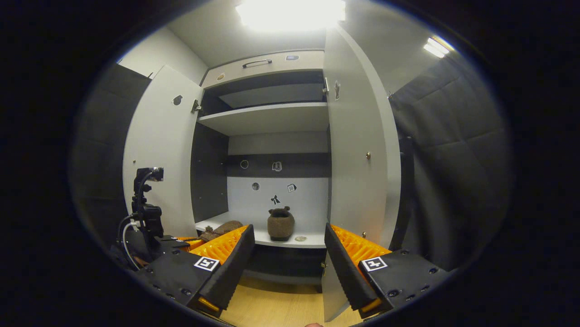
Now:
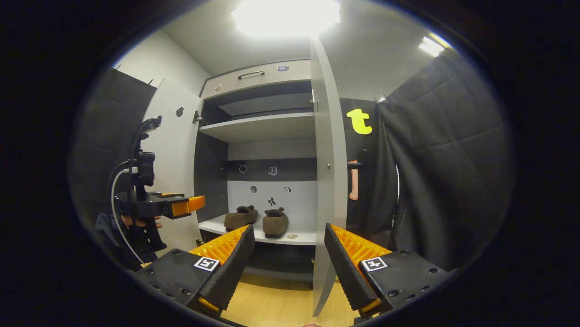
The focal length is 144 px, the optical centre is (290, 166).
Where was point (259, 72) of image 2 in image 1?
[266, 61]
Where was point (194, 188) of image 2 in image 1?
[190, 184]
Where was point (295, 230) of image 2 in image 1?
[302, 232]
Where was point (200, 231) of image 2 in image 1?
[197, 232]
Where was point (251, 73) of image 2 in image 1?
[257, 61]
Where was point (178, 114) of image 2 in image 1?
[176, 103]
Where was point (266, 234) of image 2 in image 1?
[272, 237]
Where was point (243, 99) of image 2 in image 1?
[247, 89]
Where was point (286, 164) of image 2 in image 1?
[292, 160]
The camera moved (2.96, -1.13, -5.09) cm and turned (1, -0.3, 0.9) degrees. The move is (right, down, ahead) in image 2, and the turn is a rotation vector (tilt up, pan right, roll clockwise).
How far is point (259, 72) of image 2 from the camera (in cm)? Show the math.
Match in image 1: (266, 61)
Lens distortion: too large to triangulate
Estimated depth ≈ 46.8 cm
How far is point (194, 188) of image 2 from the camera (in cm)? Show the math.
Match in image 1: (190, 184)
Lens distortion: too large to triangulate
Estimated depth ≈ 47.4 cm
